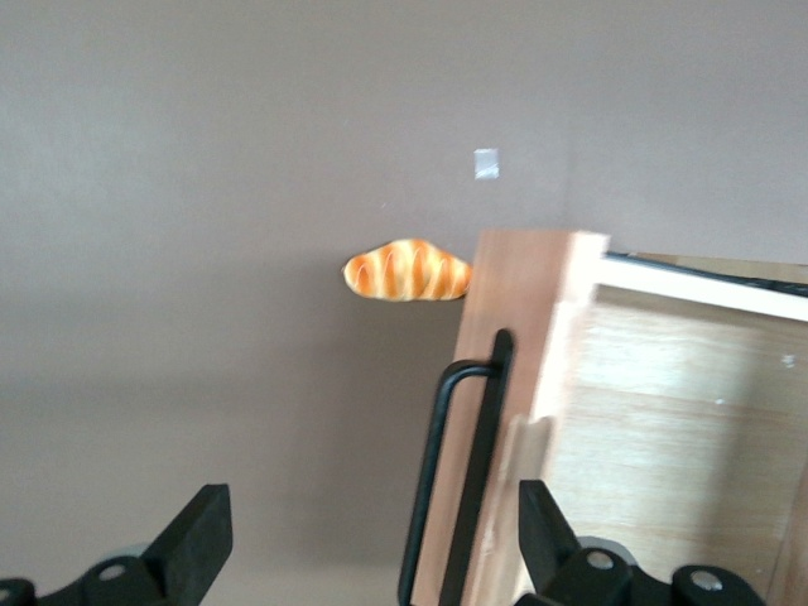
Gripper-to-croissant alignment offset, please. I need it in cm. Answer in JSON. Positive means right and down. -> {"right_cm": 1, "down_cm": -4}
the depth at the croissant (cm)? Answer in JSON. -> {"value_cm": 49}
